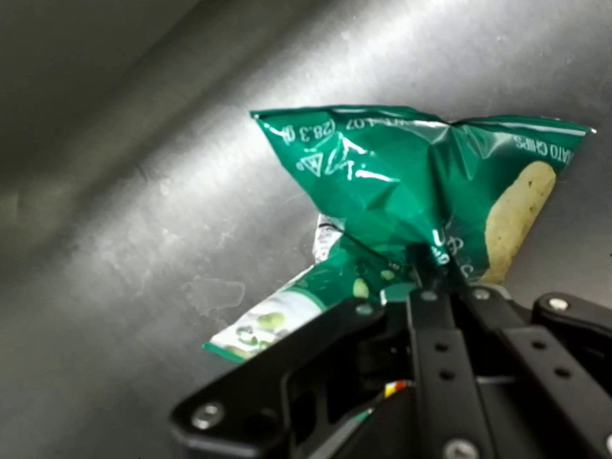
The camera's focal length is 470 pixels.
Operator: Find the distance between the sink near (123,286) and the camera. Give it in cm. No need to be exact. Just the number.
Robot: 26
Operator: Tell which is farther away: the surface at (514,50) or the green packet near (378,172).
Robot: surface at (514,50)
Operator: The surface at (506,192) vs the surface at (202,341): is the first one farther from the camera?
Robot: no
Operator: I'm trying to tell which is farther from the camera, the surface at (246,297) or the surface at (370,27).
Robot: surface at (246,297)
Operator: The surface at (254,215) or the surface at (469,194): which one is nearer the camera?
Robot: surface at (469,194)
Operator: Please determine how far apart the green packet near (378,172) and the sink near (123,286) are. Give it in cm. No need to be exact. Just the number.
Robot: 18
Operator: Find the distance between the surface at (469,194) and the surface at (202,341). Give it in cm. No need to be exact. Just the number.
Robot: 18
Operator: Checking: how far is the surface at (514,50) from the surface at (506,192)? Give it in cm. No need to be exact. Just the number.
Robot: 7
